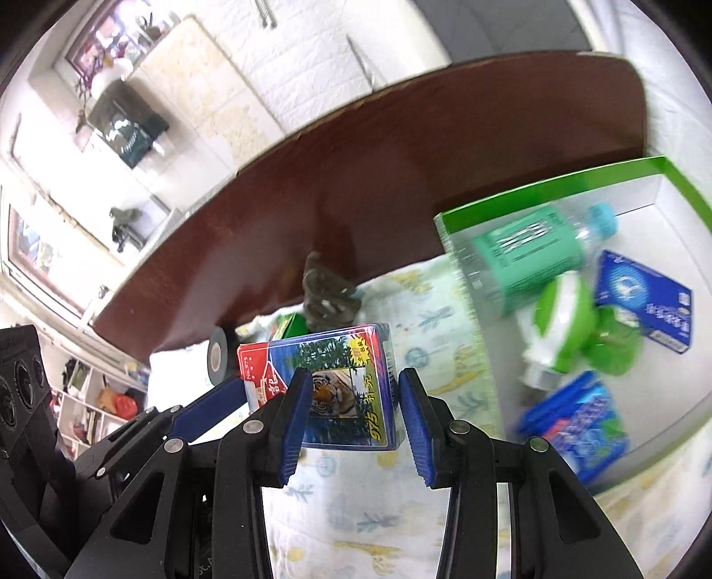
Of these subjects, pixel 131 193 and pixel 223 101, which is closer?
pixel 223 101

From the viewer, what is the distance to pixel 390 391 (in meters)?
0.103

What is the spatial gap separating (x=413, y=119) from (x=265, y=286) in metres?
0.199

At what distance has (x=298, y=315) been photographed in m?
0.245

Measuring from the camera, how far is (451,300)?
22.6 centimetres

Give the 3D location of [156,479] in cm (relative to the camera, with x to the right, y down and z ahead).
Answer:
(-5.2, 4.6, 4.7)

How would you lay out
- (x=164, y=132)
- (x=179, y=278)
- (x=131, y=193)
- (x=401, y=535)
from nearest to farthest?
1. (x=401, y=535)
2. (x=179, y=278)
3. (x=164, y=132)
4. (x=131, y=193)

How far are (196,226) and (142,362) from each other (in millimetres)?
430

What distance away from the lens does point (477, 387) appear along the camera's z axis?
0.180 meters

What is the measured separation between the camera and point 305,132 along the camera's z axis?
0.145m

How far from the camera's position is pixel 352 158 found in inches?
6.37

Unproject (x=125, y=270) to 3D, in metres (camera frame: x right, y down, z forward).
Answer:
(-0.908, -0.137, 0.803)

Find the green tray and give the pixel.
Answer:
(668, 173)

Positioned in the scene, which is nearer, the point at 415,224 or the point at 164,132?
the point at 415,224

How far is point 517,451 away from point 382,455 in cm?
14.4

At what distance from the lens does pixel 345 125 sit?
5.63 inches

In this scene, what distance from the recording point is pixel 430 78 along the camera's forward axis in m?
0.115

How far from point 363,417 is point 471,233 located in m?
0.164
